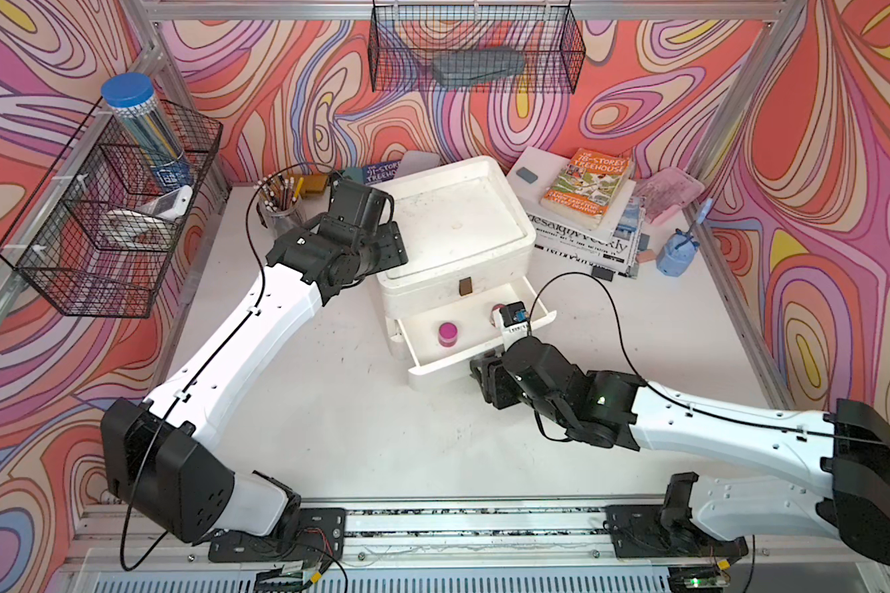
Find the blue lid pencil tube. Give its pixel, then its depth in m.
(132, 97), 0.700 m
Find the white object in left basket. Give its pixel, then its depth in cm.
(150, 224), 72.1 cm
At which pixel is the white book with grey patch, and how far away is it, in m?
(531, 174), 1.117 m
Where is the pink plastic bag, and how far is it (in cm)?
(660, 193), 119.3 cm
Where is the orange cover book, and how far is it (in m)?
(586, 186), 1.050 m
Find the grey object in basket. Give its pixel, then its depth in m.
(485, 61), 1.019 m
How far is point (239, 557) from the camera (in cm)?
72.7
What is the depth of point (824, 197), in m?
0.84
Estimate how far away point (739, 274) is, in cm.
109.0
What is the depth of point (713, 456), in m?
0.51
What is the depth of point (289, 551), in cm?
72.4
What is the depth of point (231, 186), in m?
1.24
